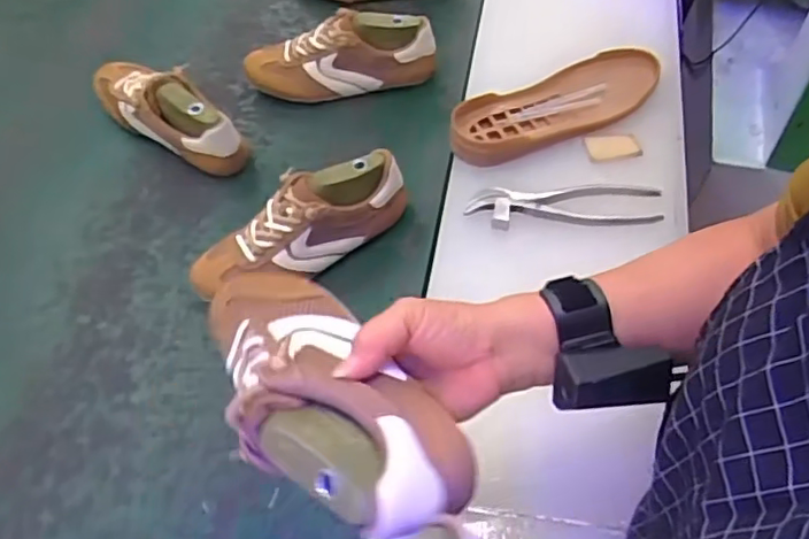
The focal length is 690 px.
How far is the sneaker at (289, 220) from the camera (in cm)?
72.2
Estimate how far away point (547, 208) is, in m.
0.700
